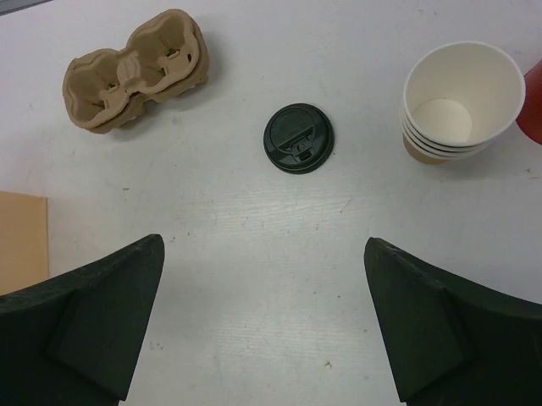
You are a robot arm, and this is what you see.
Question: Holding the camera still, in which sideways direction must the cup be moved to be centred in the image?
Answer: left

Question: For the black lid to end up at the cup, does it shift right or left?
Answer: right

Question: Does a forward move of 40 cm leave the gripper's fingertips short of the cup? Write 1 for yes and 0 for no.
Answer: 0

